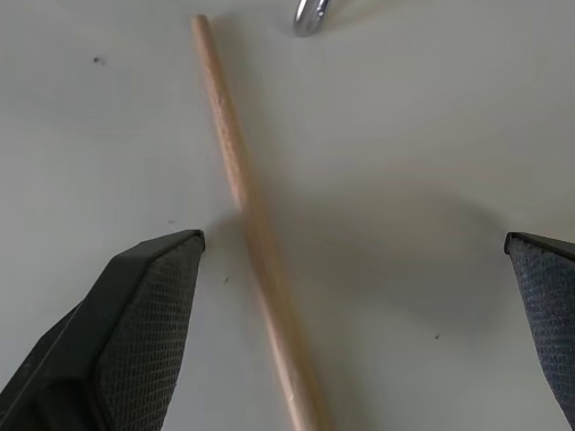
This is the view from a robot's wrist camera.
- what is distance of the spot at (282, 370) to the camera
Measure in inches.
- That's 3.9in.
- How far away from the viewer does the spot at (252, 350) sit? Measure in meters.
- The spot at (252, 350) sits about 0.101m away.
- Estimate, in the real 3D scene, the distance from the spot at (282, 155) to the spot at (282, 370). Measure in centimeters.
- About 5.0cm, straight-line.
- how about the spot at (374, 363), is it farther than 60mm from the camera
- yes
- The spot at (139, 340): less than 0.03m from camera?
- no
